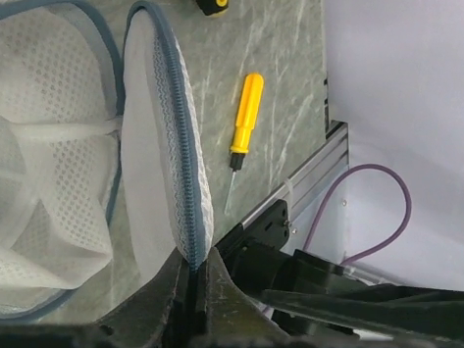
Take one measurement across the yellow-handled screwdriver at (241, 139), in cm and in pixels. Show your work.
Actual size ≈ 15.2 cm
Opposite edges: (226, 214), (256, 73)
Size in pixels = √((256 - 226)² + (214 - 73)²) = 144 px
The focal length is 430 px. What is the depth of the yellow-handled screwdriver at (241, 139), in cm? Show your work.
Depth = focal length · actual size / size in pixels = 430 · 15.2 / 144 = 45.4 cm
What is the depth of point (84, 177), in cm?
26.4
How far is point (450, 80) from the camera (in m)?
0.517
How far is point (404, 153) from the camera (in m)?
0.611
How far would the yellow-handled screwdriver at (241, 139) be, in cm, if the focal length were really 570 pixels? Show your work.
Depth = focal length · actual size / size in pixels = 570 · 15.2 / 144 = 60.2 cm
